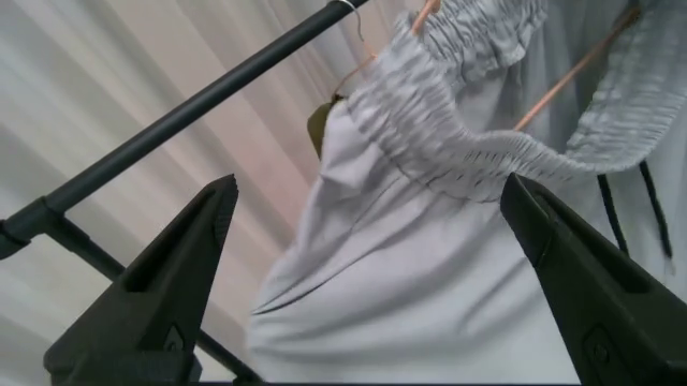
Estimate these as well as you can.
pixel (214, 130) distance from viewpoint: 1125 millimetres
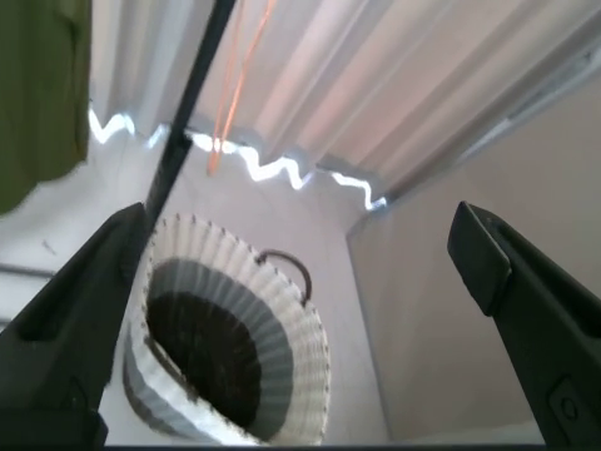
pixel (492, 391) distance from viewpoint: 1092 millimetres
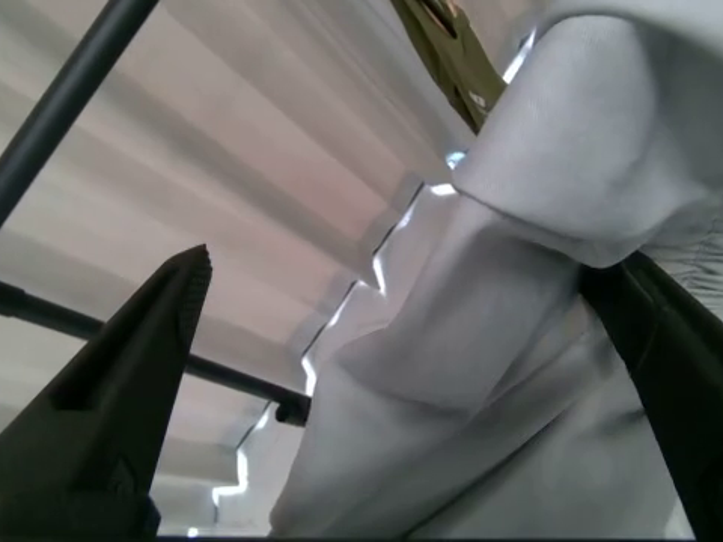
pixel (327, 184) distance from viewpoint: 1415 millimetres
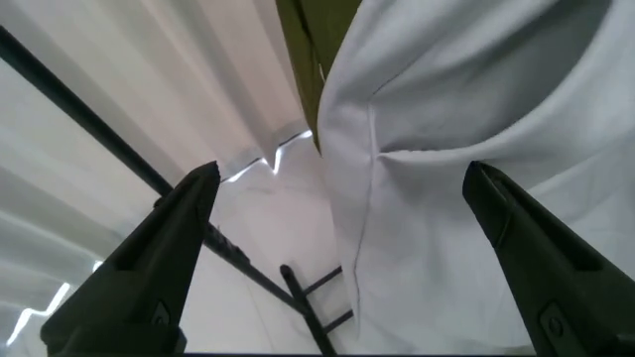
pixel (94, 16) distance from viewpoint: 885 millimetres
